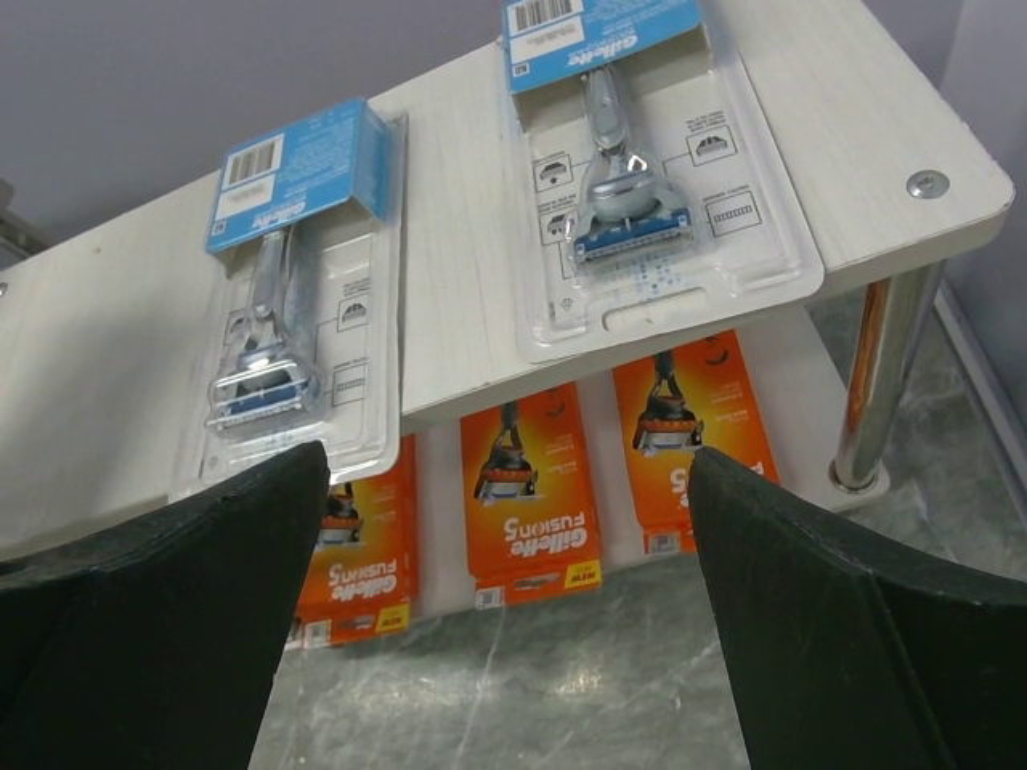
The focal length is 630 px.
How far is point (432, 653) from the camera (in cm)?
54.6
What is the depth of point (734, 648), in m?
0.117
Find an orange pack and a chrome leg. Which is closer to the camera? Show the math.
Orange pack: at (686, 397), depth ≈ 47.8 cm
Chrome leg: at (896, 305), depth ≈ 24.4 cm
Compare the depths: 24.4 < 47.8
Closer to the camera: chrome leg
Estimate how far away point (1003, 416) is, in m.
0.483
